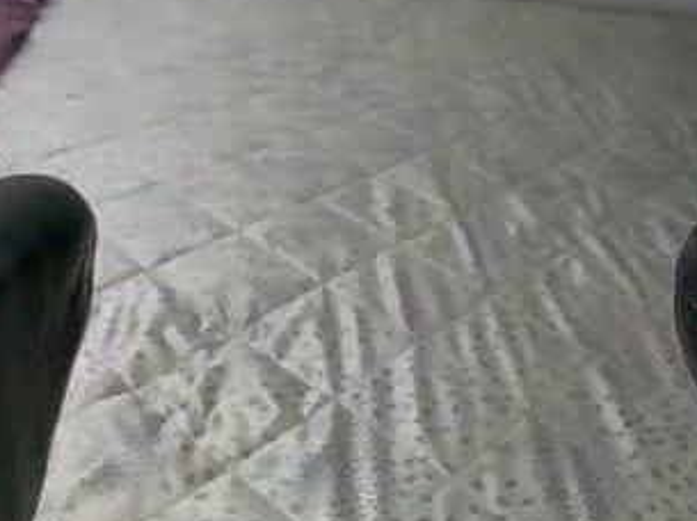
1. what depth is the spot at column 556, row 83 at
111.8cm.
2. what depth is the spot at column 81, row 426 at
56.5cm.
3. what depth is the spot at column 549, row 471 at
59.9cm.
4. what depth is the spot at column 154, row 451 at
55.8cm.
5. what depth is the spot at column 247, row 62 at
102.4cm.
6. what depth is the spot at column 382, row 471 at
57.5cm.
